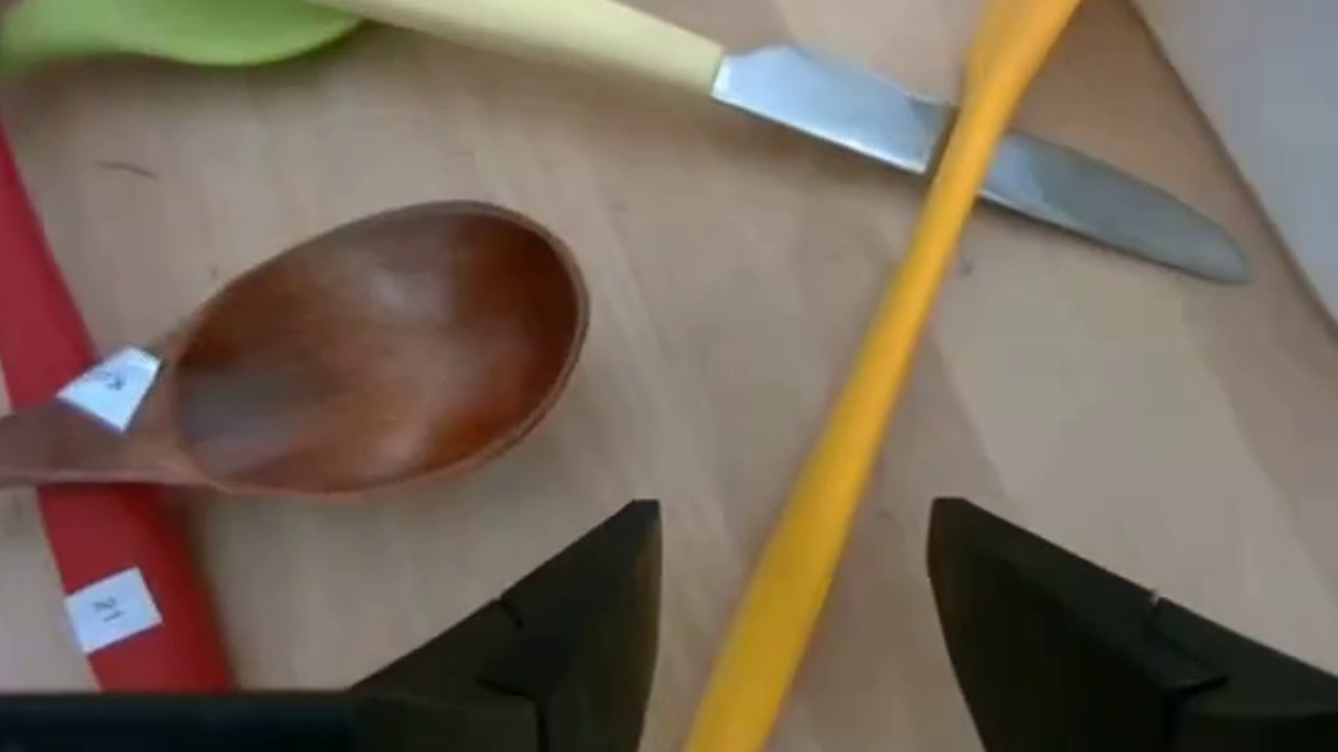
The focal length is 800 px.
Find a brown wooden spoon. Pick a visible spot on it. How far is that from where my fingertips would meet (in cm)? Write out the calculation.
Where the fingertips would meet: pixel (794, 537), depth: about 10.9 cm
Brown wooden spoon: pixel (360, 352), depth: about 11.8 cm
Ahead = object depth - fingertip depth = 11.8 - 10.9 = 0.9 cm
Right of the fingertips: about -6.3 cm
Down from the fingertips: about -2.6 cm
Distance = sqrt(ahead^2 + right^2 + down^2) = sqrt(0.9^2 + (-6.3)^2 + (-2.6)^2) = 6.9 cm
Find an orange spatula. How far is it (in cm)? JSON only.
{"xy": [874, 369], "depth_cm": 13.3}
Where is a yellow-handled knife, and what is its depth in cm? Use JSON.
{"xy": [662, 47], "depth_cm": 14.2}
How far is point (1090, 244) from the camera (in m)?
0.15
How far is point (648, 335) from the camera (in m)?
0.15
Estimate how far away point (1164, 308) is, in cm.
15.1
